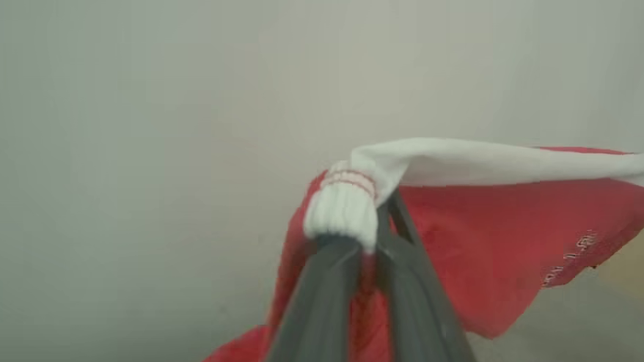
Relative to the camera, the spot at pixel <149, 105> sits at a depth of thirty centimetres.
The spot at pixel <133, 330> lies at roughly thirty-seven centimetres from the camera.
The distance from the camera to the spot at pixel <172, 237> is thirty-five centimetres.
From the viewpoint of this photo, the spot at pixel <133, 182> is thirty-two centimetres away.
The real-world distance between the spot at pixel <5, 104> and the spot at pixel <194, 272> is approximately twenty-one centimetres.
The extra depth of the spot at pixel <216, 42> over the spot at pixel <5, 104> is five centimetres.
